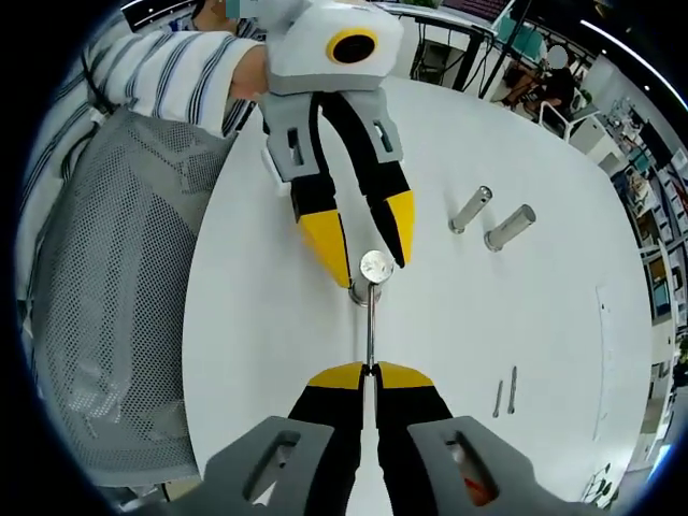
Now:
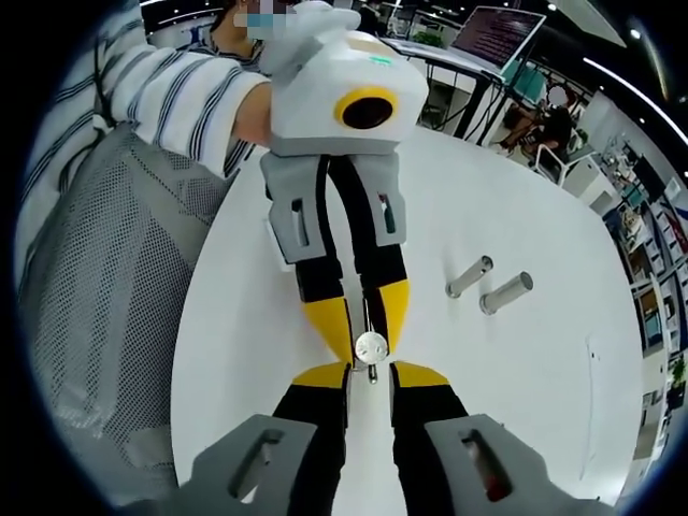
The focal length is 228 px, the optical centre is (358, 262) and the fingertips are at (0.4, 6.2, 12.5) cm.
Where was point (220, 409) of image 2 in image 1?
[234, 376]
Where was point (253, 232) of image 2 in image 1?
[255, 186]
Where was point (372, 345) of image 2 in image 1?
[378, 264]
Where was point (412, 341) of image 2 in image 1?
[419, 275]
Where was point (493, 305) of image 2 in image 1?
[498, 242]
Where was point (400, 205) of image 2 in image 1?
[393, 129]
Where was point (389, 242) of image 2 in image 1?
[389, 159]
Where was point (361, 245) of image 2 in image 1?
[363, 167]
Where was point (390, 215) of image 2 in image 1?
[386, 138]
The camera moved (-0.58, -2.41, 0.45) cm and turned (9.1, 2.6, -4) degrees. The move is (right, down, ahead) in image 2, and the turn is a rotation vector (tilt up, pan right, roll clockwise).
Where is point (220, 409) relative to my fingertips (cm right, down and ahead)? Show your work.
In image 1: (234, 376)
Lens distortion: too large to triangulate
Estimated depth ≈ 13.2 cm
Right of the camera ≈ -11.3 cm
Down from the camera ≈ 12.0 cm
From the fingertips = (right, down, depth) - fingertips = (-11.3, 12.0, 13.2) - (0.4, 6.2, 12.5) = (-11.7, 5.8, 0.7) cm
Would the fingertips close on that exact spot? no
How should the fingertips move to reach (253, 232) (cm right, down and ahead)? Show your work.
In image 1: (255, 186)
Lens distortion: too large to triangulate
Estimated depth ≈ 21.7 cm
Right of the camera ≈ -10.9 cm
Down from the camera ≈ -3.1 cm
From the fingertips = (right, down, depth) - fingertips = (-10.9, -3.1, 21.7) - (0.4, 6.2, 12.5) = (-11.3, -9.3, 9.2) cm
Would the fingertips close on that exact spot? no
